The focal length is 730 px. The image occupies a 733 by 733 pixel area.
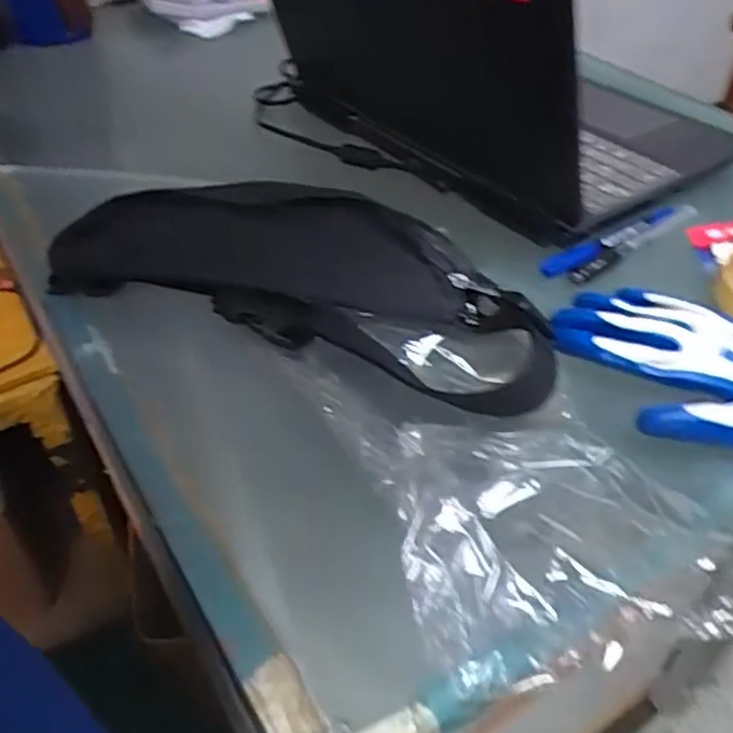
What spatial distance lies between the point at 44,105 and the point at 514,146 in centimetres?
56.4

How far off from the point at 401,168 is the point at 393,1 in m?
0.126

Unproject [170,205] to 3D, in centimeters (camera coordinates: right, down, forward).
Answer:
(-13.6, -11.2, 50.3)

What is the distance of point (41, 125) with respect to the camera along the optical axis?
873mm

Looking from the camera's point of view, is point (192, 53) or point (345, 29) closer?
point (345, 29)

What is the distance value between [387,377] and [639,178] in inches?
11.82

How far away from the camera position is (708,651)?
45.8cm

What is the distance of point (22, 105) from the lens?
33.83 inches

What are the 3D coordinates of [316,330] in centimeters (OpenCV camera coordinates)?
(-3.0, -2.2, 43.4)

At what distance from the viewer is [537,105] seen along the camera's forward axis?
632 mm

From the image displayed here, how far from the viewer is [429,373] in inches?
17.38

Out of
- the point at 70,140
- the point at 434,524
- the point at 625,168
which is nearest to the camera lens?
the point at 434,524

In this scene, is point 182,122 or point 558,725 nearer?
point 558,725

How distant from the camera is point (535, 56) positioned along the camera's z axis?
1.821 feet

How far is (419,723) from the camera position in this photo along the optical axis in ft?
0.977

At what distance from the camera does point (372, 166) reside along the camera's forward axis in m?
0.625

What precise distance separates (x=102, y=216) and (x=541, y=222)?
318 millimetres

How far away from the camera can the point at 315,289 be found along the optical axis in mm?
462

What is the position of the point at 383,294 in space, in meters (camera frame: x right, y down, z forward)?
(0.011, -0.046, 0.463)

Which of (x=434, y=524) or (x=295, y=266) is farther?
(x=295, y=266)

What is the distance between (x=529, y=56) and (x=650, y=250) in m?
0.176

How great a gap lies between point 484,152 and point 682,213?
9.05 inches

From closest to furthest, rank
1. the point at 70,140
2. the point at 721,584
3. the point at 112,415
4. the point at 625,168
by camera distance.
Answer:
the point at 721,584 → the point at 112,415 → the point at 625,168 → the point at 70,140
